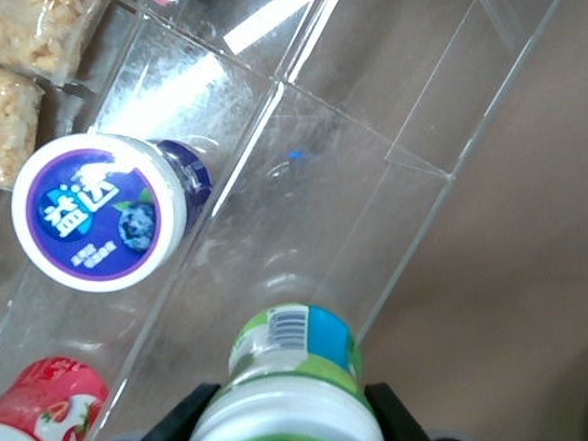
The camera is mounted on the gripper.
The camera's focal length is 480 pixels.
Work out how much farther pixel (388, 161) lies from the camera than the green gum @ (292, 350) does. Roughly 18.6 centimeters farther from the camera.
distance from camera to pixel (337, 226)? Roughly 33.6 centimeters from the viewpoint.
Estimate depth: pixel (240, 135). 33.0 centimeters or so.
Does pixel (84, 314) fall at a range of less than 61 centimeters from the camera? yes
What's the straight distance from pixel (337, 226) over to the green gum @ (292, 350)? I get 20.0 centimeters.
